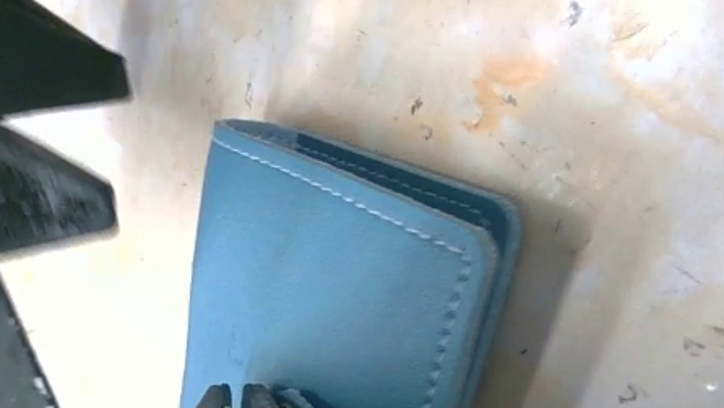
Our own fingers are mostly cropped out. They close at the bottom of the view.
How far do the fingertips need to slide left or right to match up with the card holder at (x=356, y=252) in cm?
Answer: right: 2.0
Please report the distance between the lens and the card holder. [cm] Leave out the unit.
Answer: 11.8
